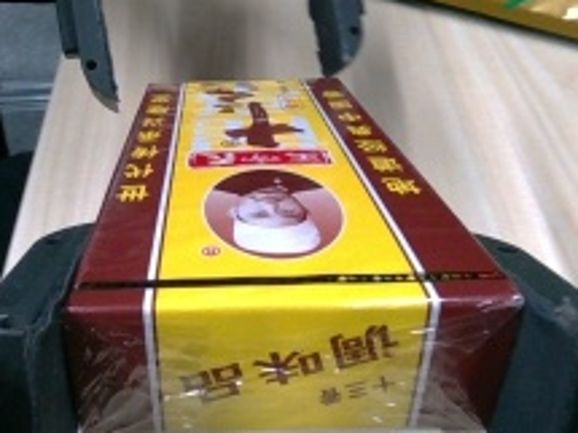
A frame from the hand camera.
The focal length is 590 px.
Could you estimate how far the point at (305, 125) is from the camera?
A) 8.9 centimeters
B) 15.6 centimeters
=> B
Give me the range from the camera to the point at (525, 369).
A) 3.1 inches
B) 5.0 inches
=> A
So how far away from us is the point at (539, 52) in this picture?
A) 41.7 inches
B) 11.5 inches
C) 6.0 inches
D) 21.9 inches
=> B
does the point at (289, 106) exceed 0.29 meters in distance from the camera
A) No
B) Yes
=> A
